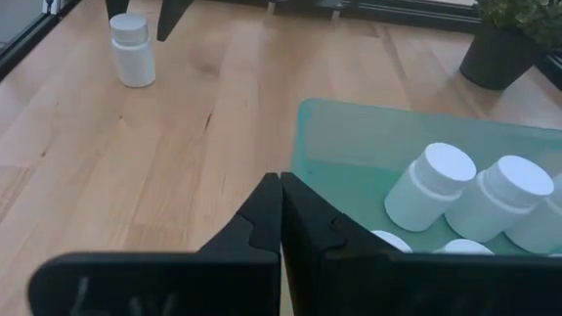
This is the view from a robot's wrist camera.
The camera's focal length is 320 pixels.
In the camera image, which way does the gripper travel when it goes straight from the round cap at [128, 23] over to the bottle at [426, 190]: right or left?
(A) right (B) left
(A) right

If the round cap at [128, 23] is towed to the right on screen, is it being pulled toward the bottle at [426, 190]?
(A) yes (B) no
(A) yes

